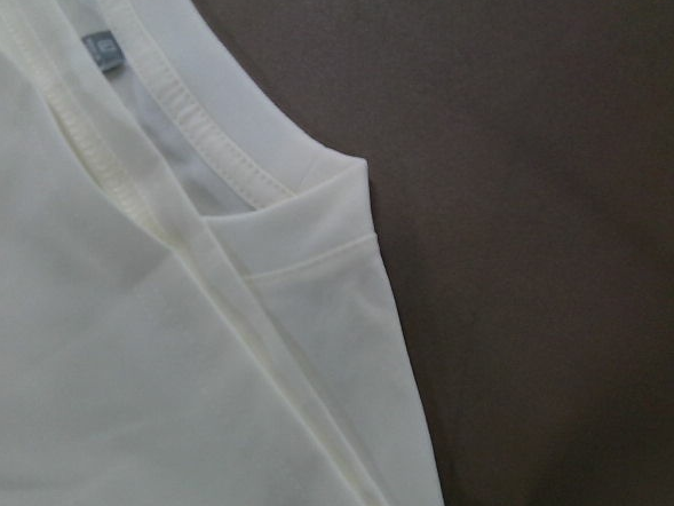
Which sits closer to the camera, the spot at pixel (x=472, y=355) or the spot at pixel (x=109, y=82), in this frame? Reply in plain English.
It's the spot at pixel (x=472, y=355).
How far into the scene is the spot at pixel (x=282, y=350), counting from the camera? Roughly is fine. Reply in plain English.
16 cm, roughly.
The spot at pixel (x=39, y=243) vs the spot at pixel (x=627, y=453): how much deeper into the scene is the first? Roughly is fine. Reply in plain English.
Roughly 4 cm farther from the camera.
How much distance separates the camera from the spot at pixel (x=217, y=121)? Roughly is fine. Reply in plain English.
It's about 17 cm away.
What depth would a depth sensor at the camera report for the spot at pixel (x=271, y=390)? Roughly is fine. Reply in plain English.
Its depth is about 16 cm.
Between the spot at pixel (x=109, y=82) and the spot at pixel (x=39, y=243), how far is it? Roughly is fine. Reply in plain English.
That's roughly 6 cm.
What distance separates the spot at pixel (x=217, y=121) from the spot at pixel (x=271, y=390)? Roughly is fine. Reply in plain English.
Roughly 9 cm.
